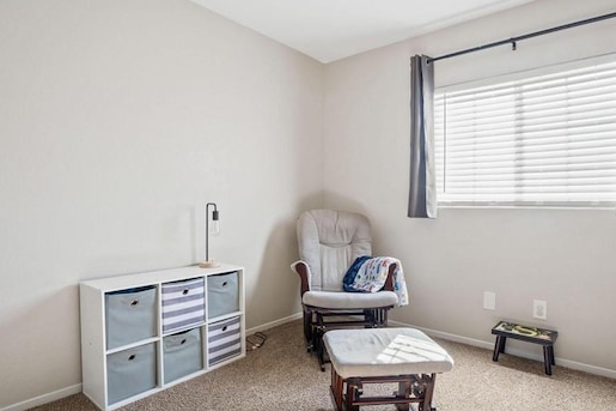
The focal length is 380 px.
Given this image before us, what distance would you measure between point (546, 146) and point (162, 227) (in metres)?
2.65

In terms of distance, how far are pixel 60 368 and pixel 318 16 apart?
2.83 meters

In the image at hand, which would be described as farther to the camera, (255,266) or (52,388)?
(255,266)

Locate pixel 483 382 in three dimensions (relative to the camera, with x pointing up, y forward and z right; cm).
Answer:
(-106, 226, 106)

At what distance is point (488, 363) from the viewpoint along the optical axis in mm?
2536

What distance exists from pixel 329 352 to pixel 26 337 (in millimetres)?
1550

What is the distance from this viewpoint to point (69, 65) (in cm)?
208

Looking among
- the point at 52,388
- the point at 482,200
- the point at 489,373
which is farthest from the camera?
the point at 482,200

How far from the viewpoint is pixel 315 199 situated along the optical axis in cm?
372

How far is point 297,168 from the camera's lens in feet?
11.6

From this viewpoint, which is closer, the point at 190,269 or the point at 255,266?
the point at 190,269

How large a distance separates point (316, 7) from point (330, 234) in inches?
68.7

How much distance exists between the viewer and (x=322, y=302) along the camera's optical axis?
253cm

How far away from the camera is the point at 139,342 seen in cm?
208

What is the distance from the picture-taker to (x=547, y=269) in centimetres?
256

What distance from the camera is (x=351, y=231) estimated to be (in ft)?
10.7

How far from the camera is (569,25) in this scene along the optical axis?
2402 mm

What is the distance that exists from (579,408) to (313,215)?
2095 mm

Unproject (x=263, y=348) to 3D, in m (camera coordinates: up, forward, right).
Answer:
(-1.06, 2.81, -0.33)

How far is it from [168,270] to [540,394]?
7.75 ft

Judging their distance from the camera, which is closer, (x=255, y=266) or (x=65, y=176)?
(x=65, y=176)

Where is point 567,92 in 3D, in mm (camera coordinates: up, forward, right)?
(741, 2481, 1710)

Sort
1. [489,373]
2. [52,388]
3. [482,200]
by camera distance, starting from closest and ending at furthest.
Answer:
[52,388]
[489,373]
[482,200]
